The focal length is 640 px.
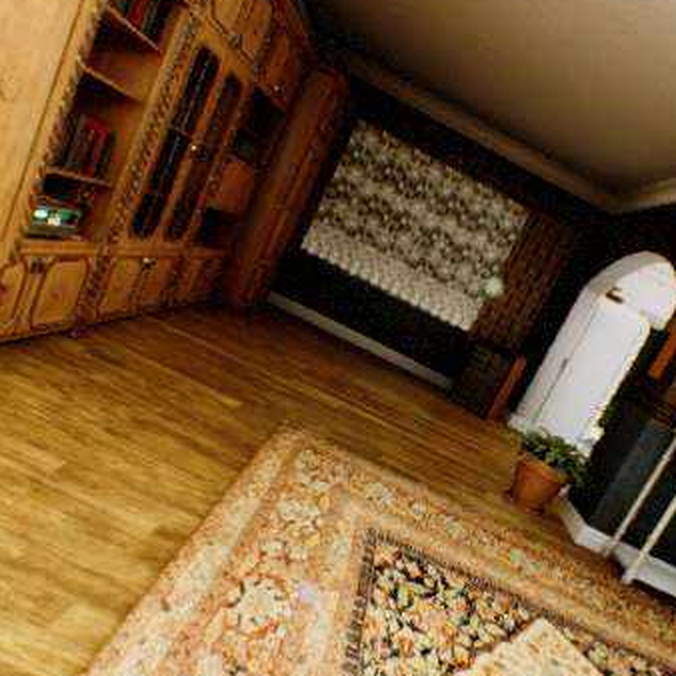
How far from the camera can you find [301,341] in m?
7.34

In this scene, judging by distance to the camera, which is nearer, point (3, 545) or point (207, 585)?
point (3, 545)

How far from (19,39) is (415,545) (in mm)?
2638

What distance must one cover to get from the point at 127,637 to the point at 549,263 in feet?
24.5

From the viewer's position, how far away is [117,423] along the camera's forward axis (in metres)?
3.27

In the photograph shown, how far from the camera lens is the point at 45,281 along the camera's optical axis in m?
3.58

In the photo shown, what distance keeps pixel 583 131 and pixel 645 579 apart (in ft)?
14.3

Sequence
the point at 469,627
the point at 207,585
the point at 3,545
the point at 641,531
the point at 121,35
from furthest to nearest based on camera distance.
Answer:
the point at 641,531
the point at 121,35
the point at 469,627
the point at 207,585
the point at 3,545

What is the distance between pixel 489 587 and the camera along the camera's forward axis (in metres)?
3.15

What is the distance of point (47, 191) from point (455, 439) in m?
3.96

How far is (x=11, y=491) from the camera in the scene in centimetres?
236

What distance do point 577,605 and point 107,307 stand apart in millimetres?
3527

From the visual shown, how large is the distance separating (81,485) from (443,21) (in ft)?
15.9

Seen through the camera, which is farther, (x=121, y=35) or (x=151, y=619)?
(x=121, y=35)

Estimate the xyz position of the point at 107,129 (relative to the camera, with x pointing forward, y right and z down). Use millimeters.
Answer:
(3753, -1196, -1076)

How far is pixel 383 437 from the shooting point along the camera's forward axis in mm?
5089

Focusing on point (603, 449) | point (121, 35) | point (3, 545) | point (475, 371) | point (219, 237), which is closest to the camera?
point (3, 545)

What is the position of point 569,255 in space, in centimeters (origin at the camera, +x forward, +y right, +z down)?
(822, 303, -105)

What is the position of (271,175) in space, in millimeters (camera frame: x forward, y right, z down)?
(6738, -616, -1564)

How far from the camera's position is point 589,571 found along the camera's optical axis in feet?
13.4

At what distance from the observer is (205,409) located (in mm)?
3973

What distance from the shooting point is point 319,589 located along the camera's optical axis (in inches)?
97.4
